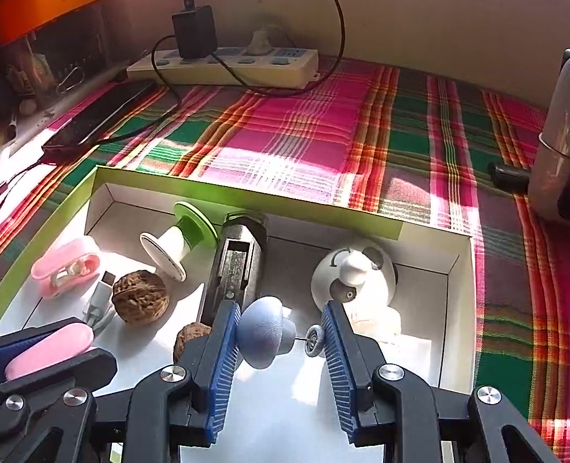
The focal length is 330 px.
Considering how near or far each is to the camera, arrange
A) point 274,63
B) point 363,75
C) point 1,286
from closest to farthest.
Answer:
point 1,286, point 274,63, point 363,75

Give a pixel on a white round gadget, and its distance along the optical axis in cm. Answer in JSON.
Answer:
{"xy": [355, 282], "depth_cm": 15.1}

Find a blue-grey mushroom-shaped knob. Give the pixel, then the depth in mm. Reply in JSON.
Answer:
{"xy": [263, 338], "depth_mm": 103}

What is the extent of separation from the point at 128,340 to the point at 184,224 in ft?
0.234

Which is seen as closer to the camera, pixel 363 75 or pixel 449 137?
pixel 449 137

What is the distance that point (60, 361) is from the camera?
10.1 centimetres

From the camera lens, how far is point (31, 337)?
10.1 centimetres

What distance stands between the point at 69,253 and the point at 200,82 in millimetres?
281

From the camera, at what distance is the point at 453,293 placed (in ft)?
0.506

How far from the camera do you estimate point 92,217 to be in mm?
210

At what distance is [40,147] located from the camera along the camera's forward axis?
30.6cm

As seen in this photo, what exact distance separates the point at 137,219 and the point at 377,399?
195 mm

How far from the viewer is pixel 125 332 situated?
0.159 metres

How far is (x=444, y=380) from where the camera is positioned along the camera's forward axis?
0.130 metres

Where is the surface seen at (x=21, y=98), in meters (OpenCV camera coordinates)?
(-0.446, -0.227, 0.392)

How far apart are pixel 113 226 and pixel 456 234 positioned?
0.710ft

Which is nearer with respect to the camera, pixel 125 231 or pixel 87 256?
pixel 87 256

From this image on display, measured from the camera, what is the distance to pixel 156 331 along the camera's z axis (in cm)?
16.0

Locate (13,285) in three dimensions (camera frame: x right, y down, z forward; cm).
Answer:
(-16.4, 3.3, 14.7)
